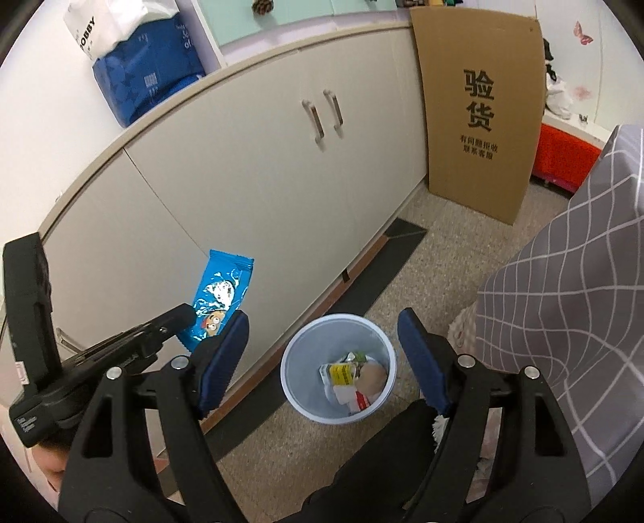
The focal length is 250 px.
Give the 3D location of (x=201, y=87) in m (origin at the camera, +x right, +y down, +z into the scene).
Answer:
(-0.200, -0.264, 0.307)

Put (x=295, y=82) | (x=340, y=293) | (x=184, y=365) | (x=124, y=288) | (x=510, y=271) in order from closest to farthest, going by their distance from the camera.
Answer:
(x=184, y=365) < (x=510, y=271) < (x=124, y=288) < (x=295, y=82) < (x=340, y=293)

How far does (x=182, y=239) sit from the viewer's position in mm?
405

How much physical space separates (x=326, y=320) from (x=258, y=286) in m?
0.187

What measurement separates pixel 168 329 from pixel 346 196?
2.019ft

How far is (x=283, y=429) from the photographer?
2.031ft

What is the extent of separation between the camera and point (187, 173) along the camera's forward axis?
0.364 metres

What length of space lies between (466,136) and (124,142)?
99.0cm

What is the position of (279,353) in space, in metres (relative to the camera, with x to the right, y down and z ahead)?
(-0.150, 0.357, 0.779)

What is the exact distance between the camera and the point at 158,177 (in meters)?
0.327

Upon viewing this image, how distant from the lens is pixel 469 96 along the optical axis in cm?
60.9

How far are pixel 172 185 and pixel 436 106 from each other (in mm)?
878

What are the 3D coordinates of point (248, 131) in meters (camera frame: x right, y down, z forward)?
(-0.140, -0.217, 0.412)

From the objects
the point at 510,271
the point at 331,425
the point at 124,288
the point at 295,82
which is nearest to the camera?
the point at 510,271

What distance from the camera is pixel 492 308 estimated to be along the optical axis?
295 mm

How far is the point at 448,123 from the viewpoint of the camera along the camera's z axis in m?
0.754

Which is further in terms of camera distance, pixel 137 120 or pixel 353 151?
pixel 353 151

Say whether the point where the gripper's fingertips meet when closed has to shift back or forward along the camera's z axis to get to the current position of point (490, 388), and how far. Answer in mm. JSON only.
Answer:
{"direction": "back", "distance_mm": 72}

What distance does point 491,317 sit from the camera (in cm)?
29.7

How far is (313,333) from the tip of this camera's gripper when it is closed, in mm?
467

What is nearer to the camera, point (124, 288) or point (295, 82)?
point (124, 288)

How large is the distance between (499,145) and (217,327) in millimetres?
953

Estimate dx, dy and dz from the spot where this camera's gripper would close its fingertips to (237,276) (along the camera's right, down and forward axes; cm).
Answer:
(-7.4, -1.3, 7.0)

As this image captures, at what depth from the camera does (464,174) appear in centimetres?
86.7

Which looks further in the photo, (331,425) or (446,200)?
(446,200)

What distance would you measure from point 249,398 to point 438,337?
846mm

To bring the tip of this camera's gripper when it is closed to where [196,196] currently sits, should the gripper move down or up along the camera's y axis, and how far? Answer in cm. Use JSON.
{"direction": "up", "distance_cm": 12.8}
